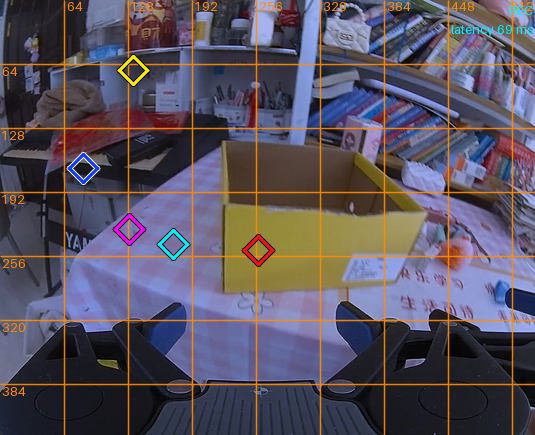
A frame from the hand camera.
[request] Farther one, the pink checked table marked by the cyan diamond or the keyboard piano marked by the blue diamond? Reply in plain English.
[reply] Of the pink checked table marked by the cyan diamond and the keyboard piano marked by the blue diamond, the one with the larger depth is the keyboard piano.
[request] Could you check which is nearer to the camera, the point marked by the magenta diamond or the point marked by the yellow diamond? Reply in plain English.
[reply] Out of the point marked by the magenta diamond and the point marked by the yellow diamond, closest to the camera is the point marked by the magenta diamond.
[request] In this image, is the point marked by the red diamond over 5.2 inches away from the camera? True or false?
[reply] True.
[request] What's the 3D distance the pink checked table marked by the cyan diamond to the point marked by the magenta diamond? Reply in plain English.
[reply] The straight-line distance between the pink checked table marked by the cyan diamond and the point marked by the magenta diamond is 3.3 inches.
